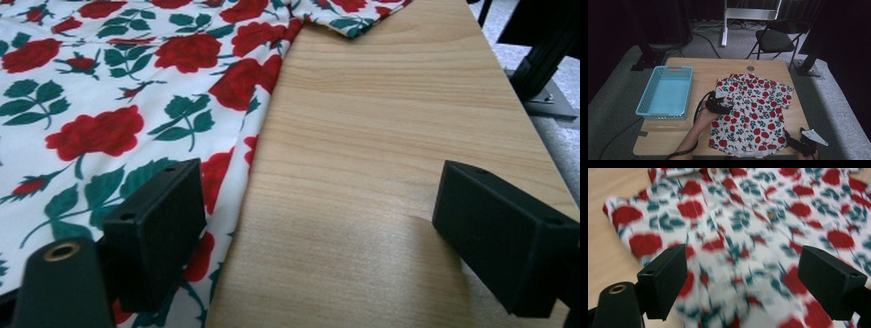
1. Determine whether the shirt at pixel (110, 130) is located at a distance greater than 8.8 centimetres from the camera. Answer yes or no.
Yes.
2. Say whether the surface at (526, 307) sits closer to the lens than the surface at (438, 151) does. Answer yes or no.
Yes.
3. From the camera, how far is the surface at (164, 297)? [cm] Reply in plain English.
It's 6.7 centimetres away.
4. which is nearer, the surface at (199, 295) or the surface at (564, 151)
Reply in plain English.
The closer one is the surface at (199, 295).
5. Next, the distance between the shirt at pixel (110, 130) and the surface at (353, 99). [cm] Reply in plain English.
The distance is about 11.4 centimetres.
6. How far off is the surface at (164, 297) from the surface at (526, 307)? [cm] Reply in plain English.
Straight line: 7.9 centimetres.
